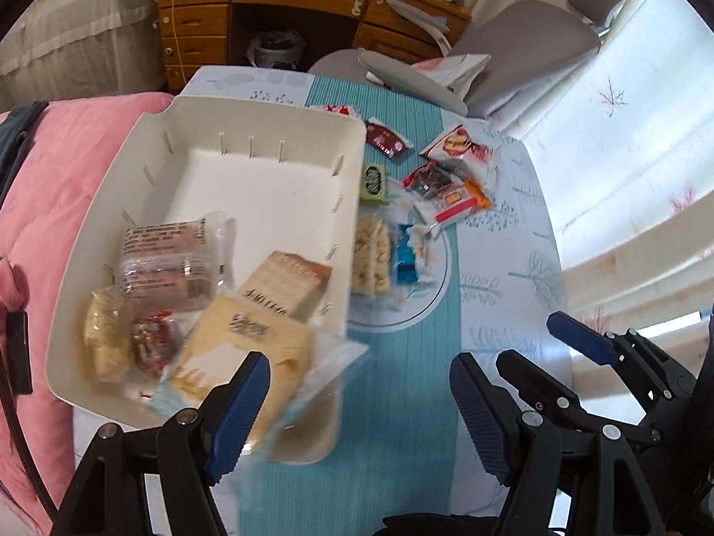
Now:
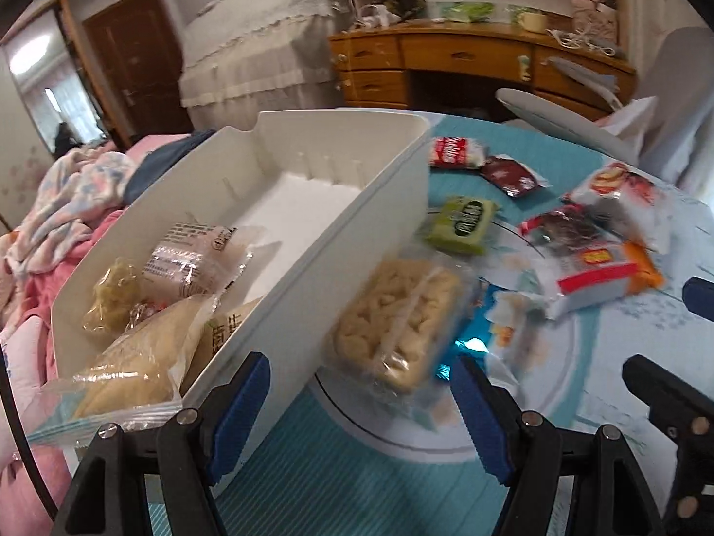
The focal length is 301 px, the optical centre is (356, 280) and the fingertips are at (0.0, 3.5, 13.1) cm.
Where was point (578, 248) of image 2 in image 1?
[442, 195]
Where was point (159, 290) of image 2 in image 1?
[157, 302]
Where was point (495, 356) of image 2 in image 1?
[420, 264]
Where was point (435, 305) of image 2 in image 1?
[383, 244]
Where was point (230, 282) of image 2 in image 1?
[220, 267]
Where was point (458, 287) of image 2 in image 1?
[390, 231]
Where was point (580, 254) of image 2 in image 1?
[444, 198]
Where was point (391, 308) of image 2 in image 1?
[361, 252]
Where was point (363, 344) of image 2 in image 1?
[355, 278]
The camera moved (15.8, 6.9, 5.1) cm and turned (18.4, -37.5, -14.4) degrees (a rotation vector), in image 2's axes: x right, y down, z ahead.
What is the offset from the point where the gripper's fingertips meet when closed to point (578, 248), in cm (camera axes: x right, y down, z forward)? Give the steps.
In image 1: (442, 195)
Lens distortion: too large to triangulate
Depth by eye ~ 17.2 cm
Right of the camera ~ 16.0 cm
Down from the camera ~ -2.3 cm
Offset = (right, down, depth) - fingertips = (16.0, -2.3, 17.2) - (0.0, 3.5, 13.1) = (16.0, -5.8, 4.1) cm
Is that point where the fingertips would close? no
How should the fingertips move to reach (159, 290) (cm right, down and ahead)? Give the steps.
In image 1: (157, 302)
Lens distortion: significant, but it mostly cancels in the depth
With the camera's turn undone = (157, 302) rotated by (-18.4, 37.5, 14.4) degrees = (362, 372)
Shift in x = 362 - 159 = 203 px
Pixels from centre = 362 - 356 = 6 px
Depth = (focal length * move right - pixels from centre * move ahead) / shift = (301 * 15.8 - 6 * 5.1) / 203 = (4755.8 - 30.6) / 203 = 4725.2 / 203 = 23.3 cm
Right of the camera ~ -18.2 cm
Down from the camera ~ 1.0 cm
Offset = (right, down, depth) - fingertips = (-18.2, 1.0, 23.3) - (0.0, 3.5, 13.1) = (-18.2, -2.5, 10.2) cm
Is that point where the fingertips would close? no
